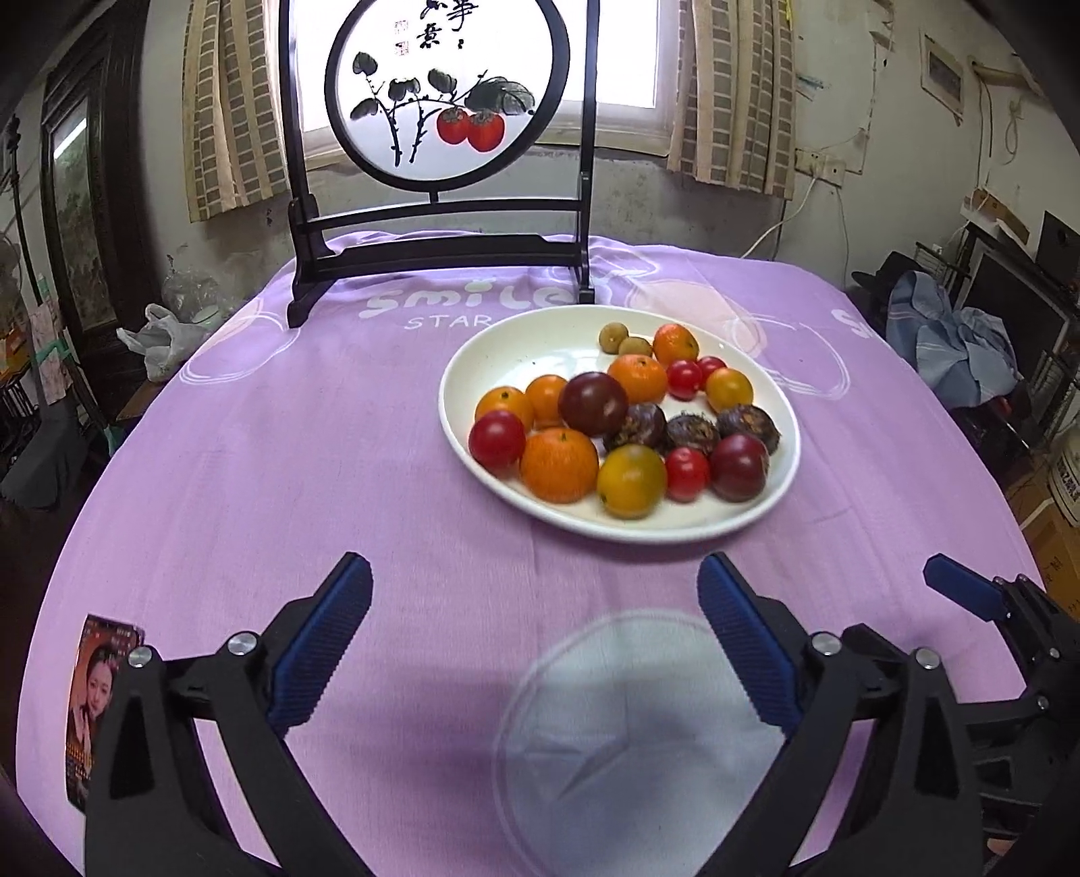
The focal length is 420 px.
Q1. Which side border of the image, left or right, has less space between it and the white plate @ (786, 472)?
A: left
B: right
A1. B

Q2. Placing cropped thumbnails of the purple worktop @ (304, 439) and the fruits @ (595, 404) side by side in their original left-to-right order, which would be at the right end, the purple worktop @ (304, 439) or the fruits @ (595, 404)?
A: the fruits
B: the purple worktop
A2. A

Q3. Suppose the purple worktop @ (304, 439) stays put and the fruits @ (595, 404) gets nudged toward it. Seen from the camera, does the fruits @ (595, 404) slide left or right?
A: left
B: right
A3. A

Q4. Pulling the white plate @ (786, 472) to centre it in the picture: is the trailing edge its right or left side?
A: right
B: left
A4. A

